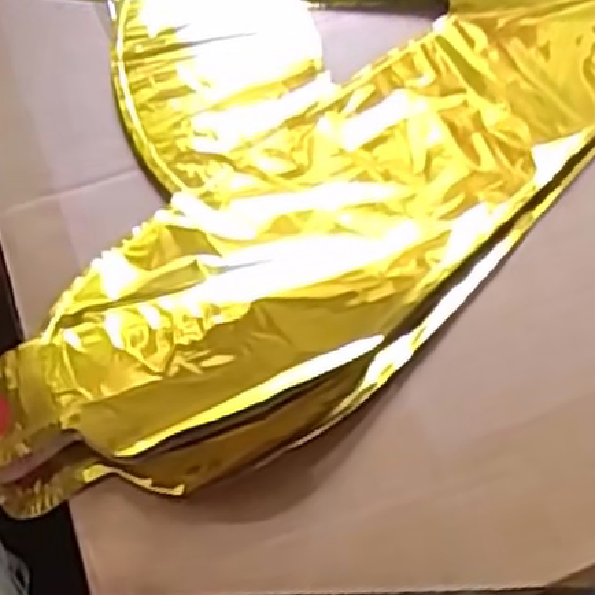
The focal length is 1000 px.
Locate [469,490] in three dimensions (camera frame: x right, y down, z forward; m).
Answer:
(0.057, 0.064, 0.334)

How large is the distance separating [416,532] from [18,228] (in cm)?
21.0

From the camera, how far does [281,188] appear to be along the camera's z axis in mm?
420

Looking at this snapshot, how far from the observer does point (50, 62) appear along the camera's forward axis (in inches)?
19.09

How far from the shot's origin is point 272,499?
334mm

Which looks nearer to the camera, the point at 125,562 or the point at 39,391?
the point at 125,562

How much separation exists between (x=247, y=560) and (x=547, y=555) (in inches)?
3.76

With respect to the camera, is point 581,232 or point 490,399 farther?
point 581,232

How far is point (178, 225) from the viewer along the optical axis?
1.338 feet

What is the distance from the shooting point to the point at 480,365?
361mm

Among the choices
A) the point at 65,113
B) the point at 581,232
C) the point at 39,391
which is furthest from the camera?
the point at 65,113

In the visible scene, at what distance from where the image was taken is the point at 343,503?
33.2cm

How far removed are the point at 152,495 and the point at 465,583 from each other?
10.6 centimetres

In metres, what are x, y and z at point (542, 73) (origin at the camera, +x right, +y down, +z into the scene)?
(0.113, -0.104, 0.461)

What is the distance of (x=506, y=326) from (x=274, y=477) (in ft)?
0.344

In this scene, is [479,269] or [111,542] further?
[479,269]

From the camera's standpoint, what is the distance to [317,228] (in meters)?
0.402

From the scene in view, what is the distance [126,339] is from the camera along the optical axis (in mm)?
367

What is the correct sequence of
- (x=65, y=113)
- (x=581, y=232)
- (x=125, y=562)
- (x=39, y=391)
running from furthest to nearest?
(x=65, y=113), (x=581, y=232), (x=39, y=391), (x=125, y=562)

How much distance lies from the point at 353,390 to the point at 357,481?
0.033m

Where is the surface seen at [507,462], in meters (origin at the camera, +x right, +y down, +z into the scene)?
(0.071, 0.056, 0.340)

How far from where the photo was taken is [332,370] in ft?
1.165

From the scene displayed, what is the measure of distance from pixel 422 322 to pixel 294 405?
0.063 m
